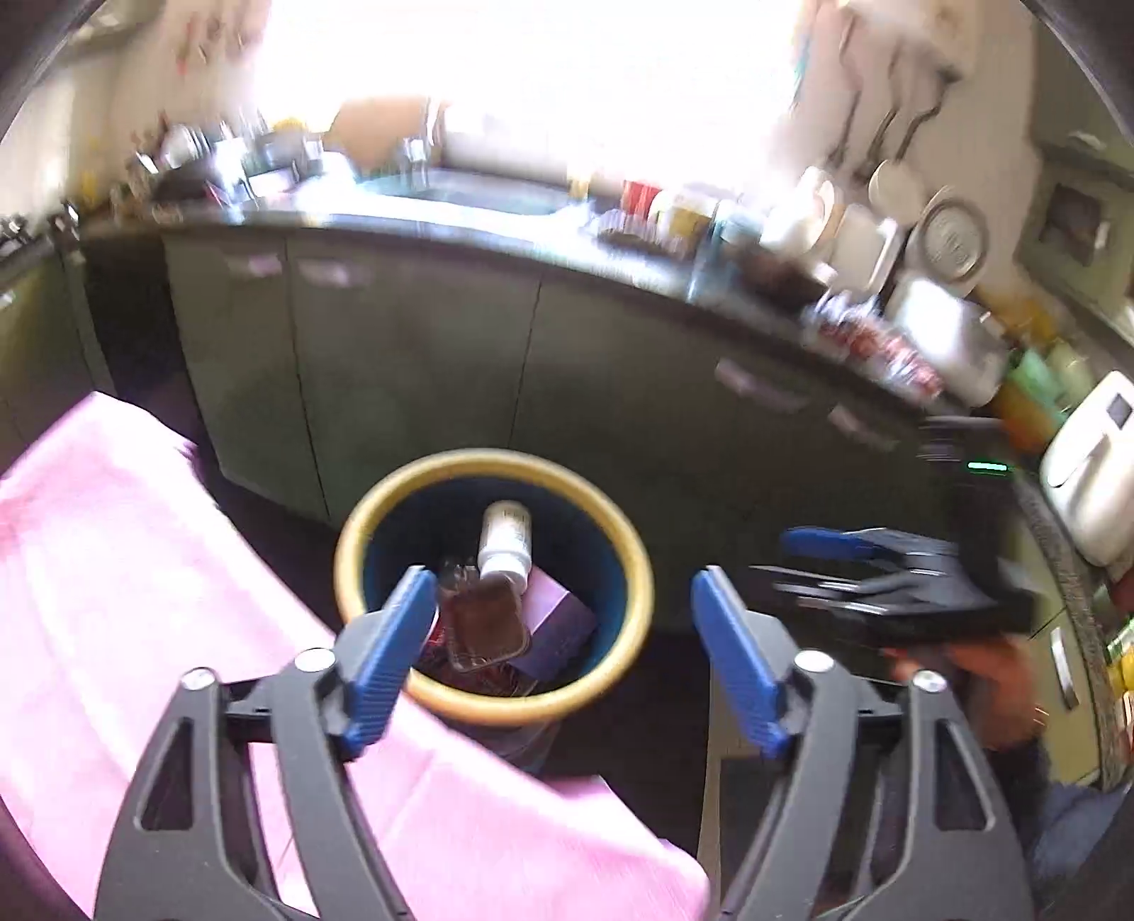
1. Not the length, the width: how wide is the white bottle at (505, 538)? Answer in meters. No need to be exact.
0.04 meters
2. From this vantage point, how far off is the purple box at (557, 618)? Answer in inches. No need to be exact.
13 inches
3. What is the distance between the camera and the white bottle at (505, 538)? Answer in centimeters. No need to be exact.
36 centimeters
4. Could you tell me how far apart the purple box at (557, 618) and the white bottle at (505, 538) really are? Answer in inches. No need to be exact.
3 inches
